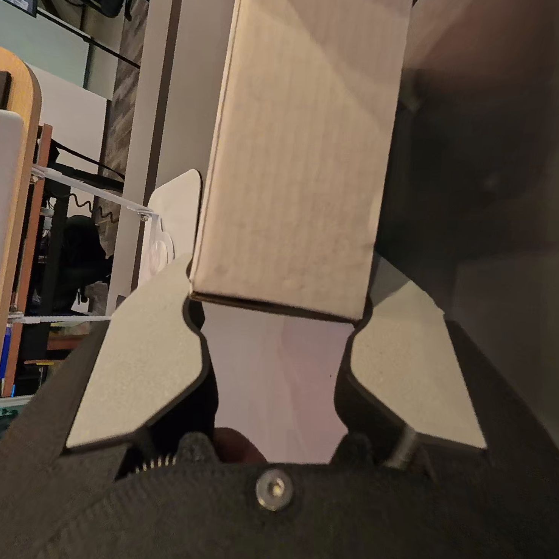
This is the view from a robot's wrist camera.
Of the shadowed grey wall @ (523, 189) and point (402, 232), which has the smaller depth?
The shadowed grey wall @ (523, 189)
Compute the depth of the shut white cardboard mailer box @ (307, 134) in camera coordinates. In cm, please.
About 8.4 cm
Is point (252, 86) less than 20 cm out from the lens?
Yes
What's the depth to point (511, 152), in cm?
About 13.0 cm
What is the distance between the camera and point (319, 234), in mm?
About 85 mm
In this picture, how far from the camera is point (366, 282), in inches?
About 3.4 in
